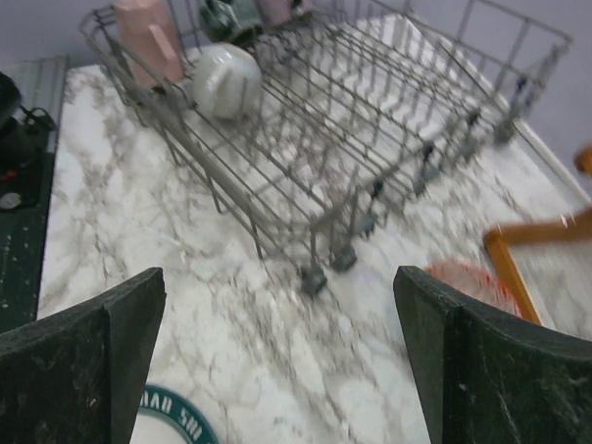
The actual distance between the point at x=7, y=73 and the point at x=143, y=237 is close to 21 inches.
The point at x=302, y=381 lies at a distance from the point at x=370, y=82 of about 21 inches.
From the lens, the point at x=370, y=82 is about 27 inches away.
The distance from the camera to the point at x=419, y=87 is 27 inches.
